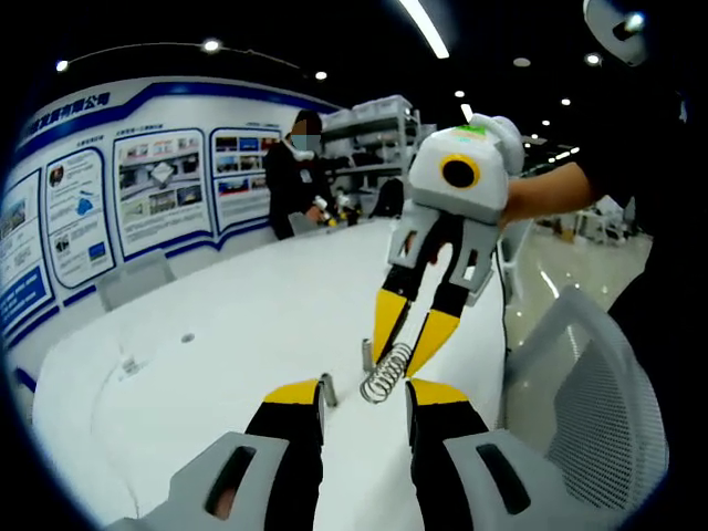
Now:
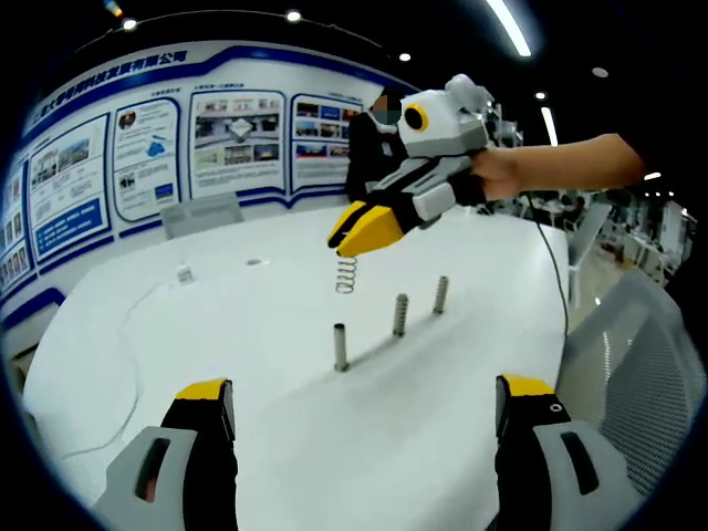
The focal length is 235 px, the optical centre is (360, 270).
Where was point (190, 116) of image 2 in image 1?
[114, 166]
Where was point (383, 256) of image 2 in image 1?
[310, 308]
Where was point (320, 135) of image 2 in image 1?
[240, 169]
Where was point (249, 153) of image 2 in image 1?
[173, 198]
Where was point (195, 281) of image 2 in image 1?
[140, 369]
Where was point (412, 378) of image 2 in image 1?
[353, 449]
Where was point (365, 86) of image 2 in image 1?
[282, 111]
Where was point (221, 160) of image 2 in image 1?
[147, 210]
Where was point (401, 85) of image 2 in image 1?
[317, 105]
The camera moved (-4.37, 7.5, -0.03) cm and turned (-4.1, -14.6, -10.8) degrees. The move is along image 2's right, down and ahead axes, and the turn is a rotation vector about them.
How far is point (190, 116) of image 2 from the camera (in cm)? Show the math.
Match in image 1: (114, 166)
Lens distortion: too large to triangulate
Estimated depth: about 129.0 cm
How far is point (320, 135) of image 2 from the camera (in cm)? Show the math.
Match in image 1: (240, 169)
Lens distortion: too large to triangulate
Estimated depth: about 221.3 cm
